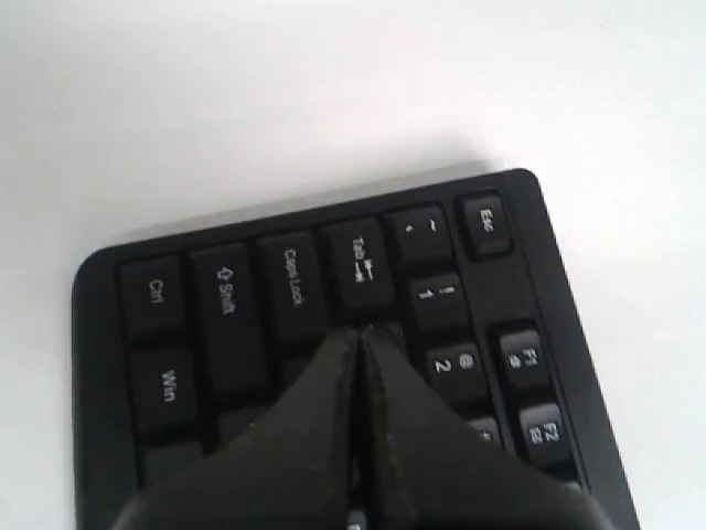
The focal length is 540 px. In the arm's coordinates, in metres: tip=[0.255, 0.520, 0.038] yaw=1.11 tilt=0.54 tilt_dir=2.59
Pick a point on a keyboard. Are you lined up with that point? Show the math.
Keyboard: pixel (200, 325)
Going straight down, the gripper lands at: (346, 380)
Gap right in the image ≈ -0.041 m
Gap up in the image ≈ 0.015 m
Image right, in the arm's axes = (cos(yaw), sin(yaw)) = (cos(1.11), sin(1.11)) = (0.445, 0.896)
Image up, in the arm's axes = (-sin(yaw), cos(yaw)) = (-0.896, 0.445)
Move = gap right × image right + gap up × image up = -0.041 × (0.445, 0.896) + 0.015 × (-0.896, 0.445) = (-0.032, -0.030) m
New position = tip + move = (0.255, 0.520) + (-0.032, -0.030) = (0.223, 0.490) m
Distance to move = √((-0.032)² + (-0.030)²) = 0.044 m
Lined up (within 0.02 m)? 0.044 ≥ 0.02, so no
